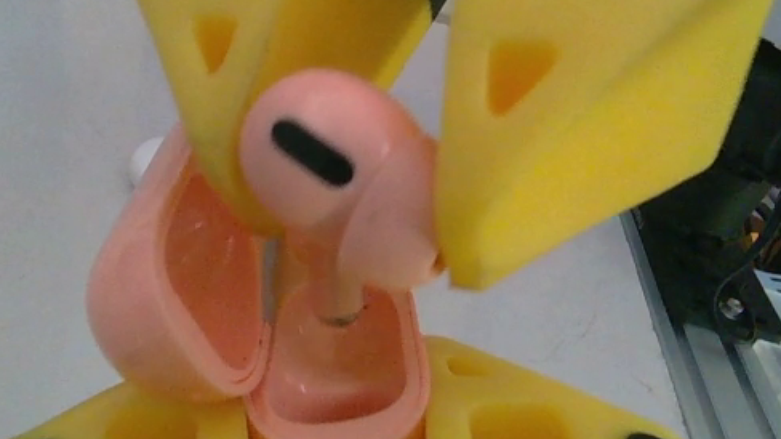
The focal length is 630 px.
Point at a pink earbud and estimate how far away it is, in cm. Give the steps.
Pixel: (338, 162)
Endpoints: (294, 75), (409, 288)
Apparent size = sqrt((409 - 294)**2 + (288 - 75)**2) = 242 px
Physical size ~ 2.1 cm
Depth = focal length * physical size / apparent size = 630 * 2.1 / 242 = 5.5 cm
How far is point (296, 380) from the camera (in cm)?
7.2
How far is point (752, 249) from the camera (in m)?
0.385
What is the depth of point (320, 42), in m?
0.067
